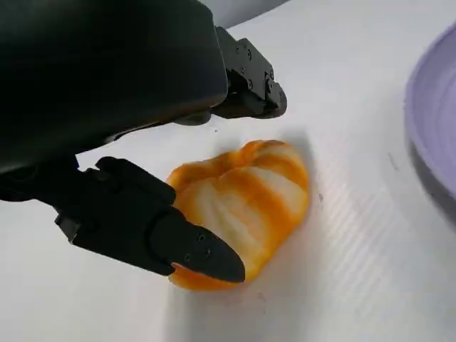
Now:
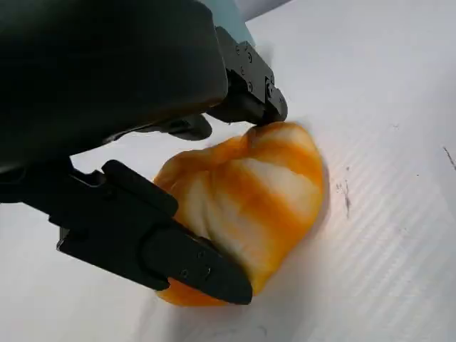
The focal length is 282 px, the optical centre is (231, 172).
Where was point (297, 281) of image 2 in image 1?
[289, 265]
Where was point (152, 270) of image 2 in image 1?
on the gripper
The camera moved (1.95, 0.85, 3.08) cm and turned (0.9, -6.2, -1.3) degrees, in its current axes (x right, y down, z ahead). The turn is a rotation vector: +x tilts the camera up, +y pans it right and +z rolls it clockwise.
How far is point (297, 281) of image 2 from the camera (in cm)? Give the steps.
Match in image 1: (289, 265)
Lens distortion: small
Corrected for the turn = (289, 265) rotated by (-0.9, 6.2, 1.3) degrees = (320, 274)
Disparity in x = 320 - 297 = 23 px
Pixels from centre = 320 - 231 = 89 px
Depth = (focal length × move right - pixels from centre × move ahead) / disparity = (282 × 1.95 - 89 × 3.08) / 23 = (549.9 - 274.12) / 23 = 275.78 / 23 = 12.0 cm
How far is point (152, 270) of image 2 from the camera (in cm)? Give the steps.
Match in image 1: it moves with the camera, so can't triangulate
Estimated depth ≈ 9.1 cm
